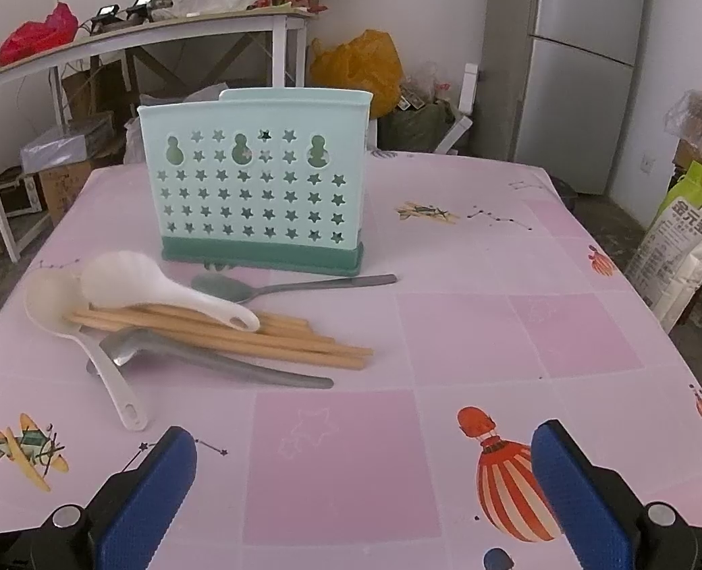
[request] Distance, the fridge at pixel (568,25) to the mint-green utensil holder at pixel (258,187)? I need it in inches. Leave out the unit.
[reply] 65.9
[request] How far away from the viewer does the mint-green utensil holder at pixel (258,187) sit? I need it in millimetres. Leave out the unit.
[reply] 299
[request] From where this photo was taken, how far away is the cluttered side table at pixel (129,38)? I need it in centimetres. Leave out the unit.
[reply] 77.7
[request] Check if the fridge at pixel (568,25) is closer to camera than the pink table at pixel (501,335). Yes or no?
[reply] no
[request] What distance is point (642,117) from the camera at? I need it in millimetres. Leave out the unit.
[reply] 1474
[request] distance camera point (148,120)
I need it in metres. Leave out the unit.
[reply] 0.274
